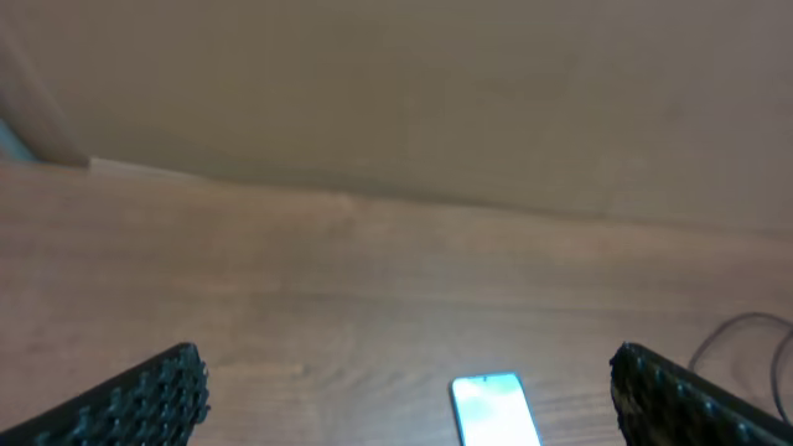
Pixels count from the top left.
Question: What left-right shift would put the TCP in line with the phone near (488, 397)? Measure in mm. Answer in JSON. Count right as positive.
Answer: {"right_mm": 92}

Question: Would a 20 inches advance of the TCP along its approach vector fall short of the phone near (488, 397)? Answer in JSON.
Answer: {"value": false}

